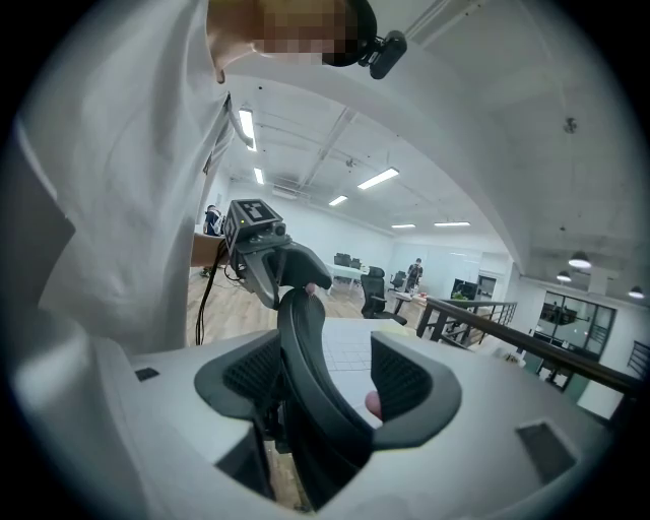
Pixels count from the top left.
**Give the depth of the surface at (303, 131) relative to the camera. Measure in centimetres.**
234.1 cm

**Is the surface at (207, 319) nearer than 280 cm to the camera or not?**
yes

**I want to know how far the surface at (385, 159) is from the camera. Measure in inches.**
112.2 in

